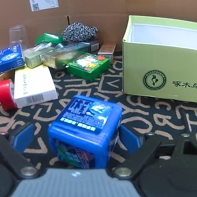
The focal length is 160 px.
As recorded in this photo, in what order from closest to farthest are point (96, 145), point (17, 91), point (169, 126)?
point (96, 145)
point (169, 126)
point (17, 91)

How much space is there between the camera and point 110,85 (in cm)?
26.6

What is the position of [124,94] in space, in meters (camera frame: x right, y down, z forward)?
(0.041, -0.005, 0.246)

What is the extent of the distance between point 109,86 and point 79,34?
0.145 metres

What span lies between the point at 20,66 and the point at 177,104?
11.09 inches

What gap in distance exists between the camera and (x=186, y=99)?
0.220 meters

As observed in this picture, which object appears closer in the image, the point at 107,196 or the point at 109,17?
the point at 107,196

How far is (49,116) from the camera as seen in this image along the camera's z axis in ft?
0.695

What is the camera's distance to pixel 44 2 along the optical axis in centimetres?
32.4

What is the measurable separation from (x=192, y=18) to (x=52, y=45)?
33.0 centimetres

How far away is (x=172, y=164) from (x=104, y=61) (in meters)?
0.251

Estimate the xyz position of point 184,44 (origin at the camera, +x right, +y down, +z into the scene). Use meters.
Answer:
(0.194, -0.111, 0.302)

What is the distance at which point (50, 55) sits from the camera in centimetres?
27.1

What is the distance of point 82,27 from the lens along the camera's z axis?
0.325 m

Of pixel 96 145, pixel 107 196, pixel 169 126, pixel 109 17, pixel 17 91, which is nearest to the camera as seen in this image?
pixel 107 196

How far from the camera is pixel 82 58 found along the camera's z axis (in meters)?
0.303

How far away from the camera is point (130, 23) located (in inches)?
10.88

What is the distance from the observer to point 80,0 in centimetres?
31.3

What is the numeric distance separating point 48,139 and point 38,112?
0.052m

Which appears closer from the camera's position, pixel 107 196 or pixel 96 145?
pixel 107 196

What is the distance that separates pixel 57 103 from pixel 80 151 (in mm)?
134

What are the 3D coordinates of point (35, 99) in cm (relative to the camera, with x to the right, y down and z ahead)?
(-9.3, 0.3, 22.6)

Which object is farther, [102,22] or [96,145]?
[102,22]
